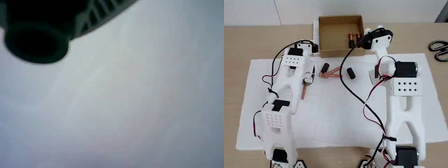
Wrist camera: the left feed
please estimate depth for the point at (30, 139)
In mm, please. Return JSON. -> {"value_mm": 254}
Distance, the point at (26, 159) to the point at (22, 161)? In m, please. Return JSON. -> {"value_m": 0.007}
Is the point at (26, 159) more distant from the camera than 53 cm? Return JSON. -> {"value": false}
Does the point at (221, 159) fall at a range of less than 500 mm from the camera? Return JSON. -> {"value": true}
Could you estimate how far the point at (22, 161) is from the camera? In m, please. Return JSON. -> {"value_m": 0.255}
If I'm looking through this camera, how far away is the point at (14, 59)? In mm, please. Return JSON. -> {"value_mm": 246}
